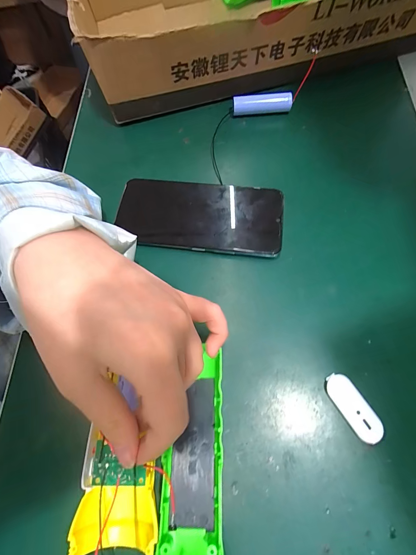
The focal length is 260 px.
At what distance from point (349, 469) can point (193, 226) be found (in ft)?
0.742

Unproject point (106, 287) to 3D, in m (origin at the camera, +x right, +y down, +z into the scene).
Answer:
(-0.047, 0.005, 0.121)

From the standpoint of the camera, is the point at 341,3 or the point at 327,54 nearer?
the point at 341,3

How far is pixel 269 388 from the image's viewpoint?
0.204 m

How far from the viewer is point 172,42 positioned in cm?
23.7

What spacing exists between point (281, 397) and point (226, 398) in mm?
43

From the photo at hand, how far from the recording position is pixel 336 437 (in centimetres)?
18.8

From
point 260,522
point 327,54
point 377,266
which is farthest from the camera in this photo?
point 327,54

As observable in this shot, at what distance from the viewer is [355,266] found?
0.239 m

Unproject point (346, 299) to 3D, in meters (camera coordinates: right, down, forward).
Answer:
(0.122, 0.020, 0.226)

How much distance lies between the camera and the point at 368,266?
0.238m

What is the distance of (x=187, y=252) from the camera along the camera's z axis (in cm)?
24.7

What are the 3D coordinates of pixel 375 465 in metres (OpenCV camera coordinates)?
(0.118, 0.132, 0.180)

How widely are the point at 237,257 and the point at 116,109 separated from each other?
21.4 centimetres

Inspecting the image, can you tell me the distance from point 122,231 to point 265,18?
0.250 metres

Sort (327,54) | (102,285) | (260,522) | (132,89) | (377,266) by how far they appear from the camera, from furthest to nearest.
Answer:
(327,54) → (132,89) → (377,266) → (260,522) → (102,285)

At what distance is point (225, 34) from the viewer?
0.246 metres

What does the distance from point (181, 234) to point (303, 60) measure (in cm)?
25.0

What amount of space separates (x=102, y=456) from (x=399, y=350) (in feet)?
0.771

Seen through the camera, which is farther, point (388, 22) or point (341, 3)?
point (388, 22)

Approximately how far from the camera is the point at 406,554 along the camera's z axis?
0.164 m

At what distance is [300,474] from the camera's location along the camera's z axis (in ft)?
0.600

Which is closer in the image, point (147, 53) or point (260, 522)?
point (260, 522)
